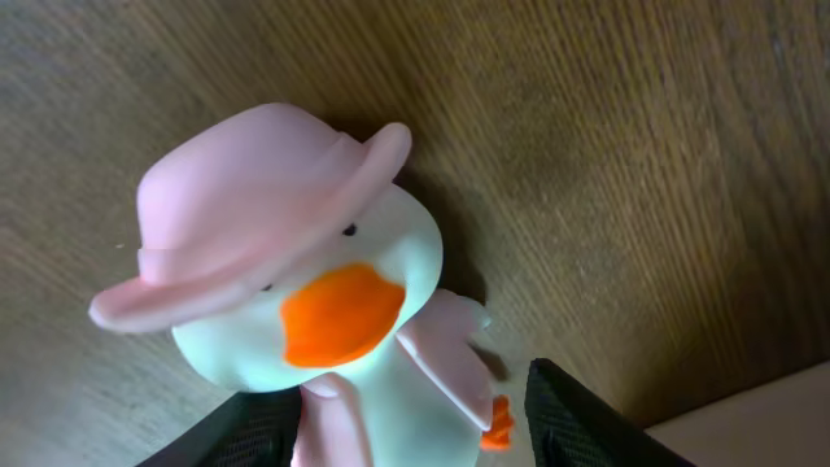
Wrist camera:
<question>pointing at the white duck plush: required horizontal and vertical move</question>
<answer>left by 0.018 m; up by 0.041 m</answer>
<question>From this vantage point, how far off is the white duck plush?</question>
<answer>approx. 0.064 m</answer>
